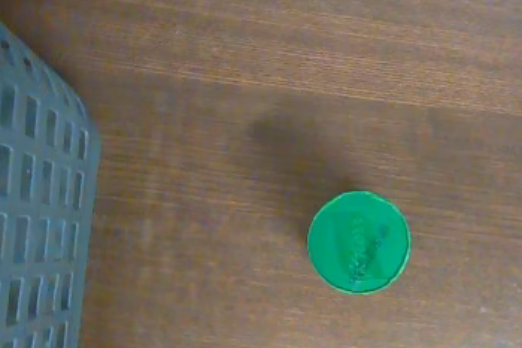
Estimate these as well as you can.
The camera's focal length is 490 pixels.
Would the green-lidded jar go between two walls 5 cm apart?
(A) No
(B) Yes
A
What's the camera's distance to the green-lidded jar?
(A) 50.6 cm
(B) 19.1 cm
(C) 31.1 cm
C
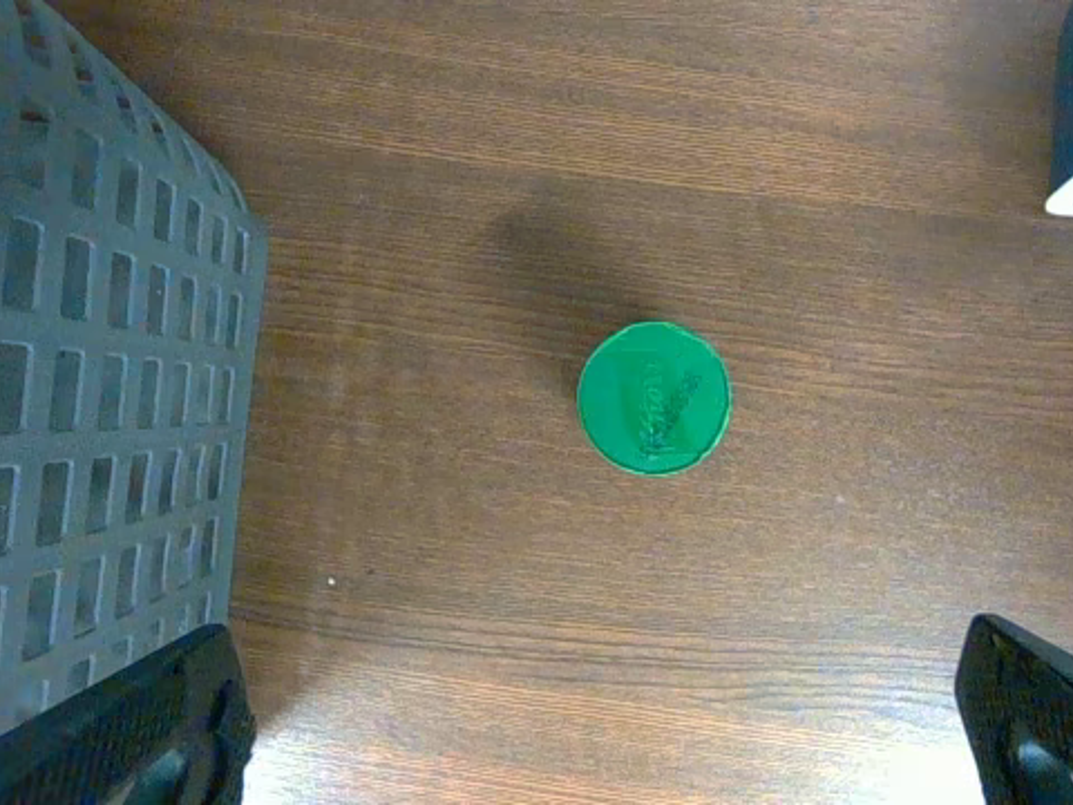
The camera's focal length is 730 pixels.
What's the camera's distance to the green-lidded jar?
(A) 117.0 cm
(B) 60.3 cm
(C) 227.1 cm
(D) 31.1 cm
D
